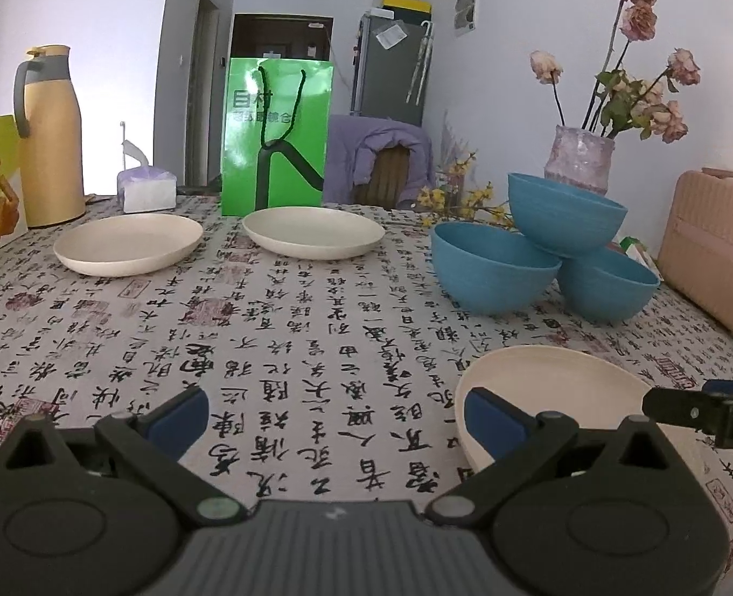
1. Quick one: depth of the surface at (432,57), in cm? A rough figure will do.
291
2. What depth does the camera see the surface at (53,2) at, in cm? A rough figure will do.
180
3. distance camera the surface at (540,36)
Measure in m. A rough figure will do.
1.39
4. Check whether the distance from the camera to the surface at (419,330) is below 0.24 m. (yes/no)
No.
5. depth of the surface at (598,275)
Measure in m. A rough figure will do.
0.42
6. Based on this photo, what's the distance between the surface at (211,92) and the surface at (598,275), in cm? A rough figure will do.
471
